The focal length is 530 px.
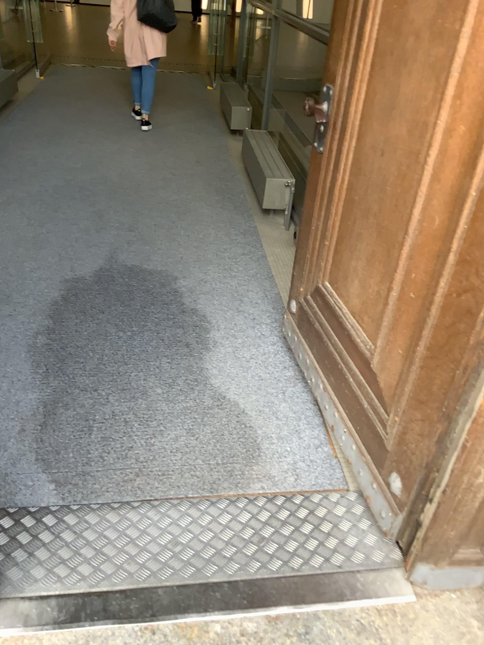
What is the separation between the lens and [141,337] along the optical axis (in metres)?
2.44

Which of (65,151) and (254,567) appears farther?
(65,151)

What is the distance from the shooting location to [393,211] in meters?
1.44

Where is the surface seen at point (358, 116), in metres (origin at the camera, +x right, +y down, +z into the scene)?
(0.34, -0.61, 1.60)

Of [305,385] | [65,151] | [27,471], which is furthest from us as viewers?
[65,151]

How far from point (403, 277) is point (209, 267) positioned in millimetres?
1772

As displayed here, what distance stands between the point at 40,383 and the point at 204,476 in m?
0.80

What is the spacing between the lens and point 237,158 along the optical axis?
15.6 feet

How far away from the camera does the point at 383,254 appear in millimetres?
1512

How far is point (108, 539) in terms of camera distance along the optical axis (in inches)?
61.3

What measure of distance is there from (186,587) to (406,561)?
0.61 metres

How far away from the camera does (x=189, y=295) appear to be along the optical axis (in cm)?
278

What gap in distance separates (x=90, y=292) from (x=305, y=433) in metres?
1.35

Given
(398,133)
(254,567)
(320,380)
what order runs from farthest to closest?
1. (320,380)
2. (254,567)
3. (398,133)

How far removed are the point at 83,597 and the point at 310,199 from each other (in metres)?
1.46

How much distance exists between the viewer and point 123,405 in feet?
6.77

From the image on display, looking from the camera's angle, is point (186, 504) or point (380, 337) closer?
point (380, 337)

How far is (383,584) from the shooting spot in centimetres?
148

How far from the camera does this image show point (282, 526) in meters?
1.64

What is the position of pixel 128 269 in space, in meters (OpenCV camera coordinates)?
(-0.63, -0.28, 2.94)

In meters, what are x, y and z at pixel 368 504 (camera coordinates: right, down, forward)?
(0.39, 0.58, 1.69)

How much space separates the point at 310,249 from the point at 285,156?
2.14 metres

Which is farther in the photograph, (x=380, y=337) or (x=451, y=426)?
(x=380, y=337)
